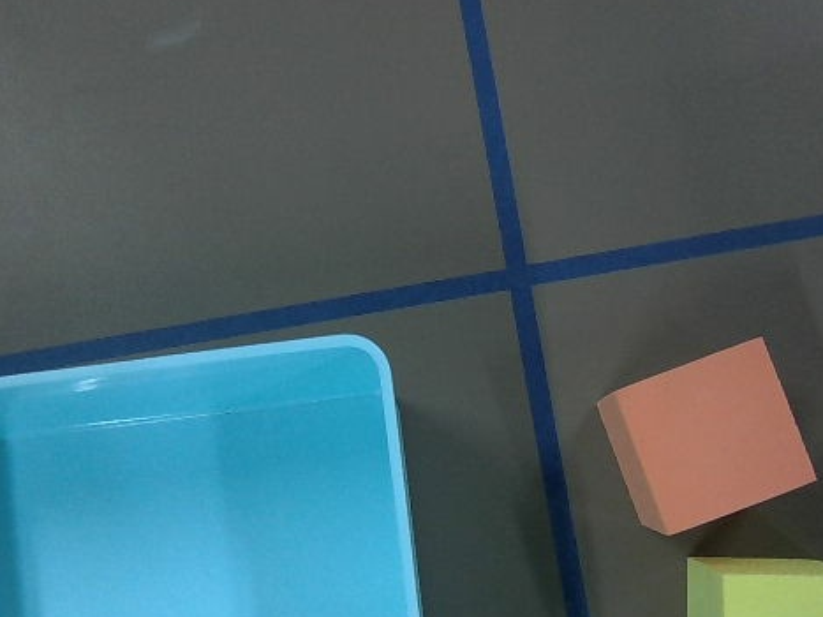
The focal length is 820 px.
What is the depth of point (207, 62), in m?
0.39
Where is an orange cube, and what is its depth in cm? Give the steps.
Position in the image: (702, 432)
Opposite edges: (623, 470), (788, 408)
Size in the image = sqrt((788 - 623)^2 + (470 - 408)^2) = 176 px
True size: about 7.1 cm
Distance from the camera = focal length * true size / size in the image = 820 * 7.1 / 176 = 33.1 cm
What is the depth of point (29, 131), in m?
0.39
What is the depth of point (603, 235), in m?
0.38
